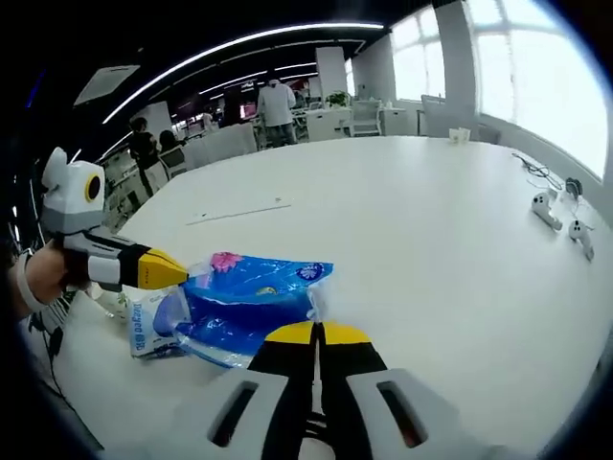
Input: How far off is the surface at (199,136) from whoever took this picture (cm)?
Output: 278.4 centimetres.
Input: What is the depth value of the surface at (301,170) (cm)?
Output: 60.2 centimetres.
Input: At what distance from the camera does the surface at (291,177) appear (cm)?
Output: 55.8 centimetres.
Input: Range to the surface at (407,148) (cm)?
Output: 70.2 centimetres.
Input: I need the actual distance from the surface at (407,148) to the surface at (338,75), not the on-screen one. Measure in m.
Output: 4.631 metres.
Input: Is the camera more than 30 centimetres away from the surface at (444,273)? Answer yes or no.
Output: No.
